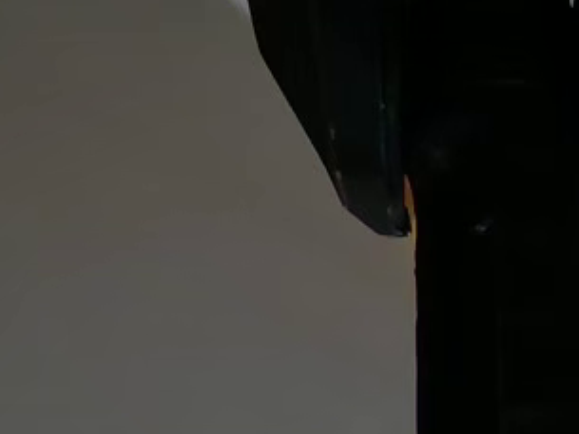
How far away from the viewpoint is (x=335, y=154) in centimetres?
7.9

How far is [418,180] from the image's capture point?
7.8 cm

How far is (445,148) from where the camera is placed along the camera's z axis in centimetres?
7.6

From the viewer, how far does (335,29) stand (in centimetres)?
6.8

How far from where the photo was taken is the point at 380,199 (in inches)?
3.28
